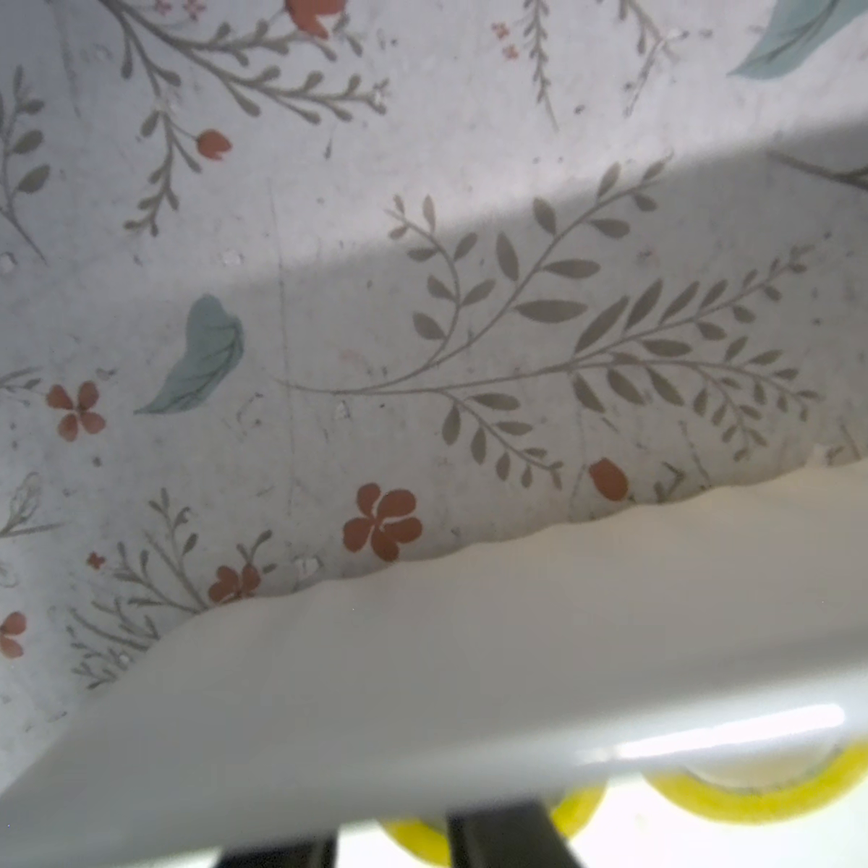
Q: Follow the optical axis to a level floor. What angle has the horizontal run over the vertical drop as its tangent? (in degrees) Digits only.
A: 11
